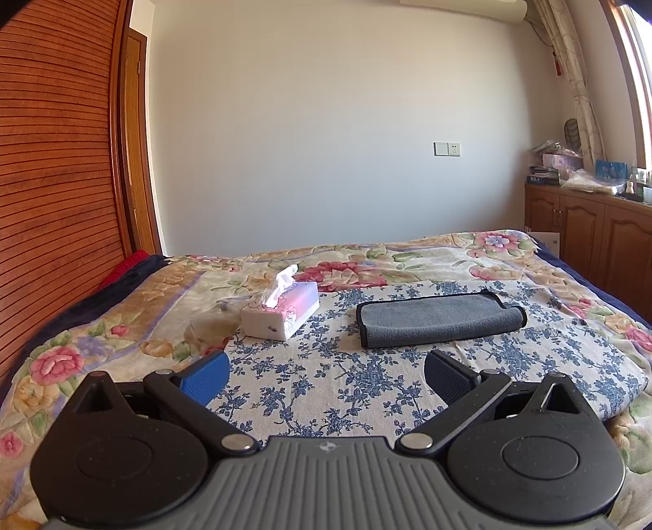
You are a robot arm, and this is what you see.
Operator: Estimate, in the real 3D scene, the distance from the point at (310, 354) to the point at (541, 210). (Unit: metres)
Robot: ~1.85 m
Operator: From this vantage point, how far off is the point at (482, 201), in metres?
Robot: ~1.76 m
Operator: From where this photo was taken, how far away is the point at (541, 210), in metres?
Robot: ~1.56 m
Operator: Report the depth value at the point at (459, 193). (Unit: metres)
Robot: ~1.76 m
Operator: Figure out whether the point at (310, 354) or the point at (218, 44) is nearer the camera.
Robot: the point at (310, 354)
